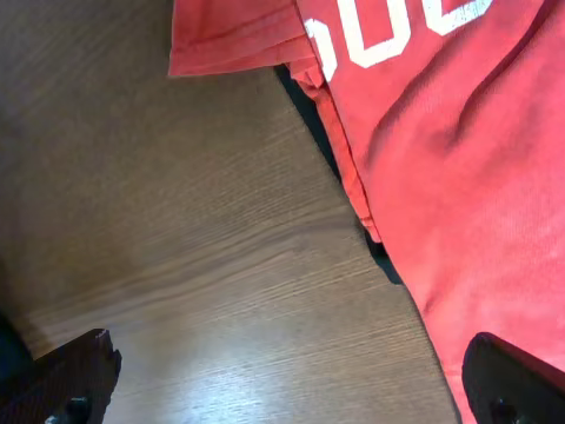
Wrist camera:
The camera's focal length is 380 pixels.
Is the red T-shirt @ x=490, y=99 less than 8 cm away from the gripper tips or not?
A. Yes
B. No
B.
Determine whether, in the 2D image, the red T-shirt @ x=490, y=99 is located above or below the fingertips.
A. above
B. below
A.
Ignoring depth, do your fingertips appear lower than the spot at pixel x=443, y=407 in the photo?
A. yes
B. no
B.
